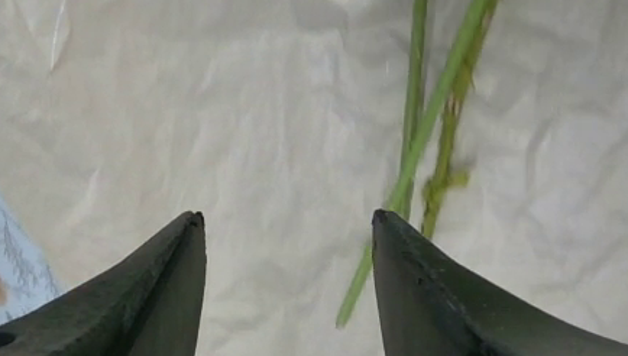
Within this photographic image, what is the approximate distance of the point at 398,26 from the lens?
23.2 centimetres

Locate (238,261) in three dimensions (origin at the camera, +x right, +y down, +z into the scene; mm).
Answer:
(-38, 41, 309)

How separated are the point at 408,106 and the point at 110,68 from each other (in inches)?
6.05

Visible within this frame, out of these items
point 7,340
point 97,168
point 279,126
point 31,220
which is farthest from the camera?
point 31,220

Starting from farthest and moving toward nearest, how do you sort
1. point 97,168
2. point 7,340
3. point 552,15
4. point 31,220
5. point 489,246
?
point 31,220, point 97,168, point 489,246, point 552,15, point 7,340

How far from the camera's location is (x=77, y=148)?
33.3 cm

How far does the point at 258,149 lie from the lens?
280mm

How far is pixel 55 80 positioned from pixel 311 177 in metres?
0.154

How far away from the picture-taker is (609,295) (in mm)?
233

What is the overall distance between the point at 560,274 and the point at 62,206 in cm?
26.0

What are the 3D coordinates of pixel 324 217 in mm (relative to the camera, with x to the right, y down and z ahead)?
(4, 17, 277)

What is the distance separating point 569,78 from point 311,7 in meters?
0.098

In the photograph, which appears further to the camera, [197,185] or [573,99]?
[197,185]

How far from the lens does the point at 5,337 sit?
0.076 m

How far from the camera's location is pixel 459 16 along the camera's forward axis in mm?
220

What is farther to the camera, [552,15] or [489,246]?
[489,246]

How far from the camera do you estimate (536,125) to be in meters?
0.224

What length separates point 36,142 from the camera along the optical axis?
344 millimetres

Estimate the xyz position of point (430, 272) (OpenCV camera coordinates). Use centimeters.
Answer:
(1.9, 1.5, 10.4)

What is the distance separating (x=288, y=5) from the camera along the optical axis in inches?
9.76

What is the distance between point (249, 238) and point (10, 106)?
0.525 ft

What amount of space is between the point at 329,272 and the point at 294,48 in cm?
10.2

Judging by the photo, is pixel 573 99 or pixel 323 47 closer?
pixel 573 99
